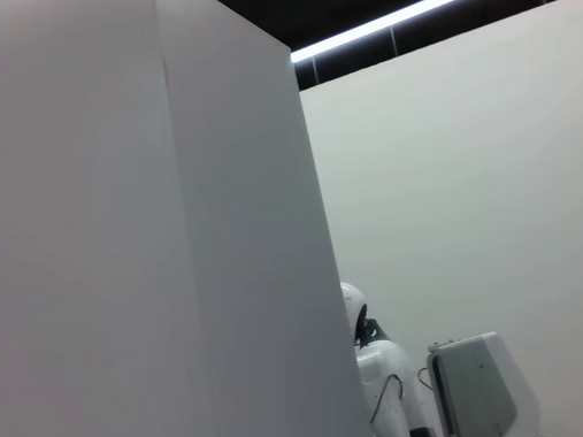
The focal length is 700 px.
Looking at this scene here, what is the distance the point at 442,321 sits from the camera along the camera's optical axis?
306.2 cm

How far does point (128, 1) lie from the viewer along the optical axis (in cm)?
98.9

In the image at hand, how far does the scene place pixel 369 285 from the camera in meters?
3.248

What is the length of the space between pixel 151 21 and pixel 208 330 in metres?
0.461

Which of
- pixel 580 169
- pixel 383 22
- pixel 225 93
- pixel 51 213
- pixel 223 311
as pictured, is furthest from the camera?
pixel 383 22

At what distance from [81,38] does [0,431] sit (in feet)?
1.584

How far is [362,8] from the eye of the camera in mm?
5028

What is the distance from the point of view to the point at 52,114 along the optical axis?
2.513ft

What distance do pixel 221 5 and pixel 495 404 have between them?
1.447 metres

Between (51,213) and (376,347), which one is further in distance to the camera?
(376,347)

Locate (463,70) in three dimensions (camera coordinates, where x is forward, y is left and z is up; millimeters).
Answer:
(3335, -822, 706)

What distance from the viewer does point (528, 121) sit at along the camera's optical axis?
123.44 inches

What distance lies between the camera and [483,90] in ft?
10.716

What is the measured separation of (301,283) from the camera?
3.878 feet

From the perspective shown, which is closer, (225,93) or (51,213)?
(51,213)

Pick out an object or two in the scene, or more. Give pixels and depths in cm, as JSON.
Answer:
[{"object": "distant white machine", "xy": [389, 388], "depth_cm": 215.4}]

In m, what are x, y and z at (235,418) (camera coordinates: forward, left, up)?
(0.898, 0.071, -0.254)

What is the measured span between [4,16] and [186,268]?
1.188ft
